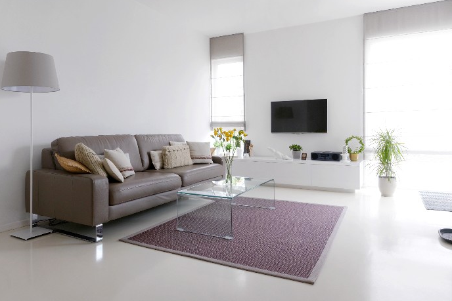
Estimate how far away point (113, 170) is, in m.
3.102
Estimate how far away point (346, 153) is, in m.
4.953
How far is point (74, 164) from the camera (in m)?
2.918
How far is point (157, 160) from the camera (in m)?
4.195
